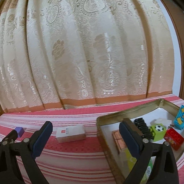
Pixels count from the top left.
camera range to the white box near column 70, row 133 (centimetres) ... 19.5
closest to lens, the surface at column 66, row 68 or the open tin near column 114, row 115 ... open tin near column 114, row 115
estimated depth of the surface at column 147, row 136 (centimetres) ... 13.1
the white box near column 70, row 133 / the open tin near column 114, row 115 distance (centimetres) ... 12.5
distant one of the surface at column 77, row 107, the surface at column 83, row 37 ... surface at column 77, row 107
